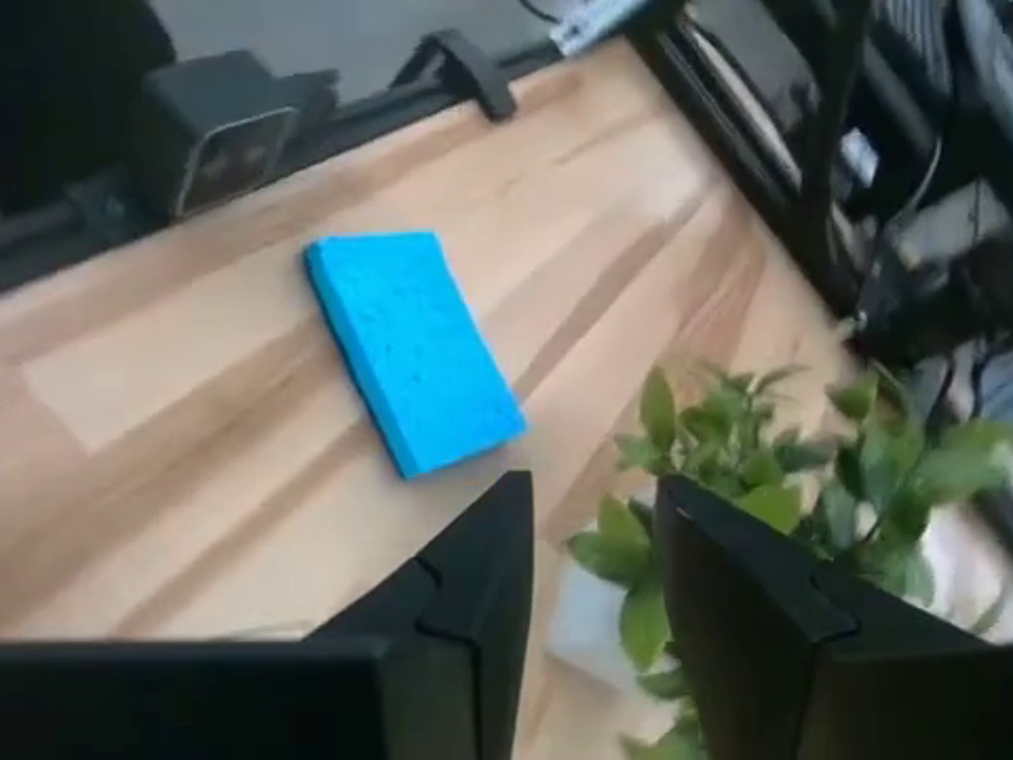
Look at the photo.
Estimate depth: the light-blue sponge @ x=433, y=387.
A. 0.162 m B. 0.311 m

B

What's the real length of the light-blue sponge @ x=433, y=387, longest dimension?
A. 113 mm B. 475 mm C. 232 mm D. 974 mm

A

